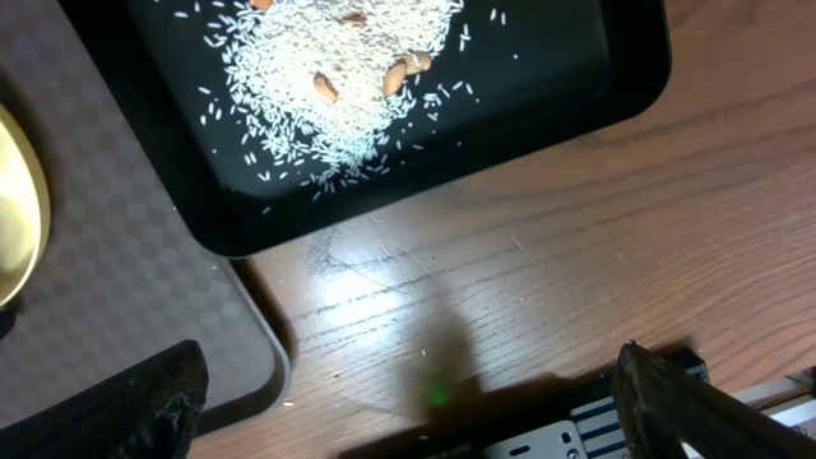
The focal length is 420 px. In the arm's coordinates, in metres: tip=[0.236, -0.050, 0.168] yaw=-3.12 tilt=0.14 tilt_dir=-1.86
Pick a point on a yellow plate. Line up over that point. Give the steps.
Yellow plate: at (23, 190)
Spot straight below the gripper: (393, 200)
Error right in the picture ≈ -0.234 m
Error up in the picture ≈ 0.009 m
Picture right, in the arm's axes = (cos(yaw), sin(yaw)) = (cos(-3.12), sin(-3.12)) = (-1.000, -0.022)
Picture up, in the arm's axes = (-sin(yaw), cos(yaw)) = (0.022, -1.000)
Move = error right × picture right + error up × picture up = -0.234 × (-1.000, -0.022) + 0.009 × (0.022, -1.000) = (0.234, -0.004) m
Target = tip + move = (0.236, -0.050) + (0.234, -0.004) = (0.470, -0.054) m
Distance to move = √(0.234² + (-0.004)²) = 0.234 m
Lined up before moving (within 0.02 m)? 0.234 ≥ 0.02, so no
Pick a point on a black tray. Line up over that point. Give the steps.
Black tray: at (584, 78)
Spot straight below the gripper: (393, 200)
Error right in the picture ≈ 0.116 m
Error up in the picture ≈ 0.077 m
Picture right, in the arm's axes = (cos(yaw), sin(yaw)) = (cos(-3.12), sin(-3.12)) = (-1.000, -0.022)
Picture up, in the arm's axes = (-sin(yaw), cos(yaw)) = (0.022, -1.000)
Move = error right × picture right + error up × picture up = 0.116 × (-1.000, -0.022) + 0.077 × (0.022, -1.000) = (-0.114, -0.080) m
Target = tip + move = (0.236, -0.050) + (-0.114, -0.080) = (0.122, -0.130) m
Distance to move = √((-0.114)² + (-0.080)²) = 0.139 m
Lined up before moving (within 0.02 m)? 0.139 ≥ 0.02, so no
